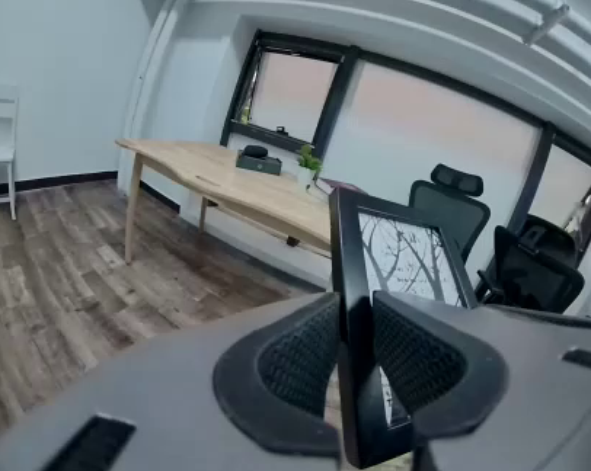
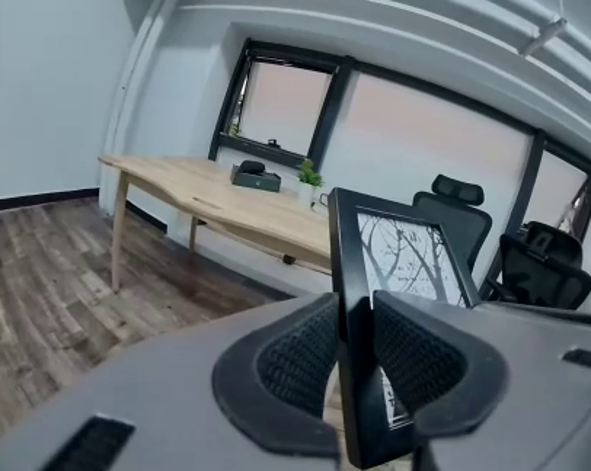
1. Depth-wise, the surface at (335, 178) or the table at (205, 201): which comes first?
the table at (205, 201)
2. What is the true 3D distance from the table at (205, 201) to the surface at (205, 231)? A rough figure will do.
1.2 m
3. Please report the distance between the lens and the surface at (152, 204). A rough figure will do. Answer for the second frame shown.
1.8 m
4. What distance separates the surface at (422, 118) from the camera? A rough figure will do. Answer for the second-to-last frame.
1.3 m
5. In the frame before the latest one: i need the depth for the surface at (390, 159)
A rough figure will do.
1.4 m
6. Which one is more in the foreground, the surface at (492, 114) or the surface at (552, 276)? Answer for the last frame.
the surface at (552, 276)
